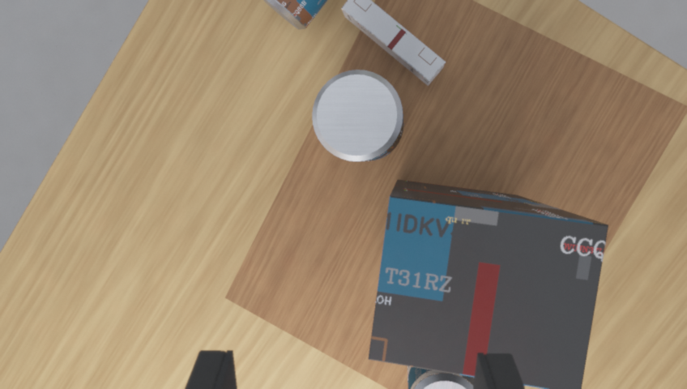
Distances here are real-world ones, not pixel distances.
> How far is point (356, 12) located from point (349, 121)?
0.136 m
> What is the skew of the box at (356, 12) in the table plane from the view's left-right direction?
40°
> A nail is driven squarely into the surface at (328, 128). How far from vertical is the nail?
0°
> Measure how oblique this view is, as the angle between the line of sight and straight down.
8°
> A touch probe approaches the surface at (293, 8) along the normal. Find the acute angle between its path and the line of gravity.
35°
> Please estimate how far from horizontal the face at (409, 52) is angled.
0°
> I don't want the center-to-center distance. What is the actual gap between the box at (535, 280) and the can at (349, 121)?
0.024 m
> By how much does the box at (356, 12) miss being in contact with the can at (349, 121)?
0.030 m
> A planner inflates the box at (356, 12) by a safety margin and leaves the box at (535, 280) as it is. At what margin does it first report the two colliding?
0.089 m
